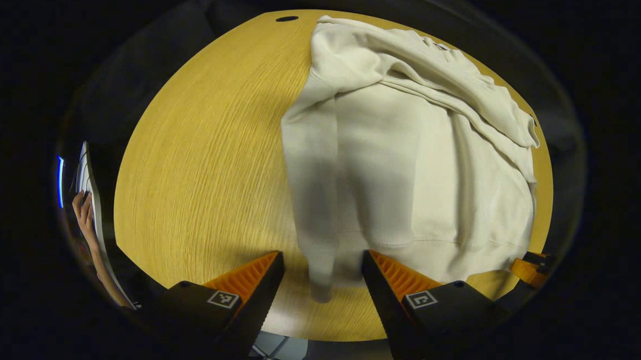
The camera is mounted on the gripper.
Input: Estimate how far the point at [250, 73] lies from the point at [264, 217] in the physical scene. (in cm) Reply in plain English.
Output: Approximately 18.1 cm.
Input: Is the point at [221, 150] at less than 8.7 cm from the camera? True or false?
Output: false
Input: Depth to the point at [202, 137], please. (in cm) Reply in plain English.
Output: I'd estimate 15.3 cm.
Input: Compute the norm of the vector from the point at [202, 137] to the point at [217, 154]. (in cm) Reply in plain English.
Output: About 3.4 cm.
